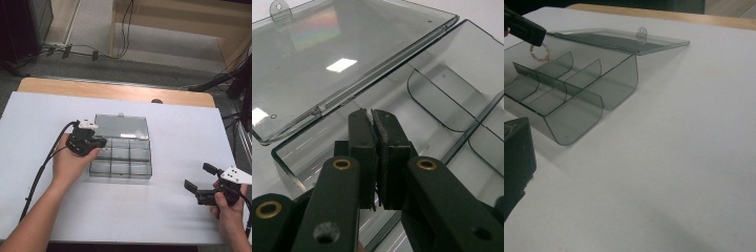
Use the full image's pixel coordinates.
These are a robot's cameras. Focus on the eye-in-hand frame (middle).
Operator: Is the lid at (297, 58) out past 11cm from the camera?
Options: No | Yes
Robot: Yes
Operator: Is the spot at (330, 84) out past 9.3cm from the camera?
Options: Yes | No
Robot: Yes
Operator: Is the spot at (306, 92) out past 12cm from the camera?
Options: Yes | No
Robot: Yes
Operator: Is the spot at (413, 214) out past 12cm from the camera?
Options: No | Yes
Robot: No
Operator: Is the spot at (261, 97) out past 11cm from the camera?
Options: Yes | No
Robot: Yes
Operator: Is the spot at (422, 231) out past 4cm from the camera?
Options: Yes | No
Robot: Yes
